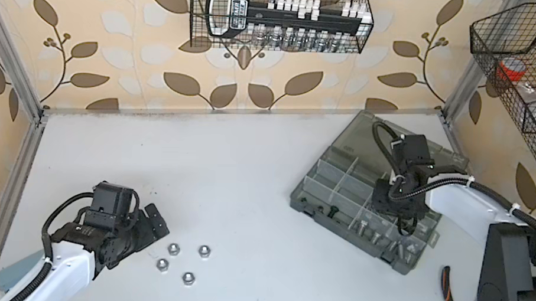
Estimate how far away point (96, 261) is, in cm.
60.3
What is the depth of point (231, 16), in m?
0.865
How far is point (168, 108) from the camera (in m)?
1.264
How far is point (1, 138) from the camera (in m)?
1.074
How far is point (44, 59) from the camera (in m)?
1.131
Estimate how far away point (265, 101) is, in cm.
124.1
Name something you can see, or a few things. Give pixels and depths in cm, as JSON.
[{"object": "socket set on black rail", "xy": [281, 22], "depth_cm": 86.4}]
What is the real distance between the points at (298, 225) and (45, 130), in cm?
72.8
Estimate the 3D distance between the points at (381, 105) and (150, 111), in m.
0.658
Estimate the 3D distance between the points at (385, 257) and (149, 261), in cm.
49.9
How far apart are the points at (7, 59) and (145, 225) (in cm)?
63.7
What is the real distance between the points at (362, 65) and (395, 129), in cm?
20.0
